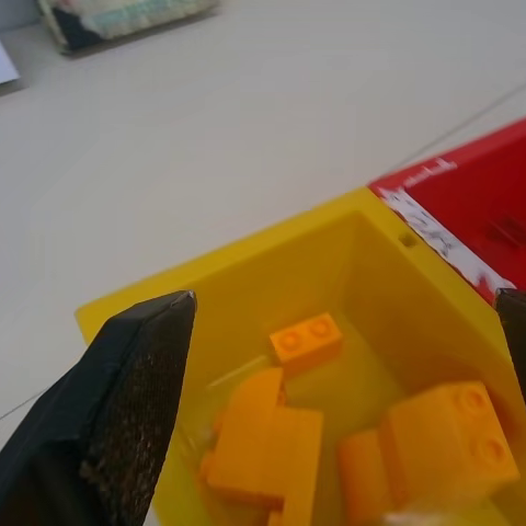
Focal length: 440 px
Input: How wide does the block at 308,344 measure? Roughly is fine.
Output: 2 centimetres
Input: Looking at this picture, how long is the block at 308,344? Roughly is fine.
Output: 3 centimetres
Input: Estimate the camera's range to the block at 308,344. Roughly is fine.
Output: 19 centimetres
